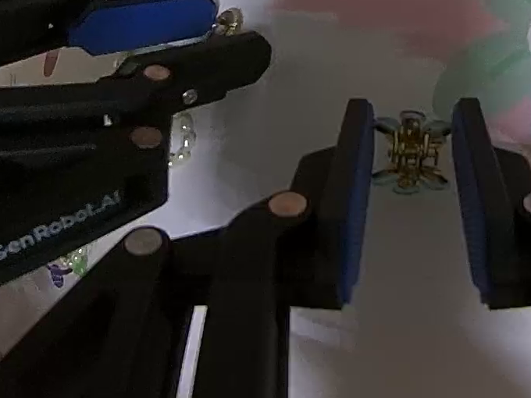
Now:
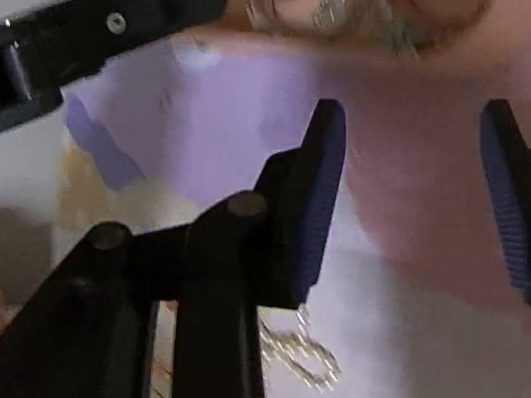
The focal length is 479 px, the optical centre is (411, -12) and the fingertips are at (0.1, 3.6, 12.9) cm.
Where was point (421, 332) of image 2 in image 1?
[288, 57]
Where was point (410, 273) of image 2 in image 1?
out of view
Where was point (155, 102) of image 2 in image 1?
out of view
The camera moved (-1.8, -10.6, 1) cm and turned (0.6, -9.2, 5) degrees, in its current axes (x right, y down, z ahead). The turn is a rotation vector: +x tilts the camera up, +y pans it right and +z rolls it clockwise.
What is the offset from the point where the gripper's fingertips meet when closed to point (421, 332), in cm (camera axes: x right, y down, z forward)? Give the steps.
Match in image 1: (288, 57)
Lens distortion: too large to triangulate
Depth ≈ 15.6 cm
Right of the camera ≈ 0.4 cm
Down from the camera ≈ 13.8 cm
From the fingertips = (right, down, depth) − fingertips = (0.4, 13.8, 15.6) − (0.1, 3.6, 12.9) = (0.3, 10.2, 2.7) cm
Between the fingers? no
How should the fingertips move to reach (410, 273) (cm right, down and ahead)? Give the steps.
Match in image 1: out of view, so can't triangulate
Depth ≈ 16.8 cm
Right of the camera ≈ 0.0 cm
Down from the camera ≈ 11.5 cm
From the fingertips = (right, down, depth) − fingertips = (0.0, 11.5, 16.8) − (0.1, 3.6, 12.9) = (-0.1, 7.9, 3.9) cm
Between the fingers? no
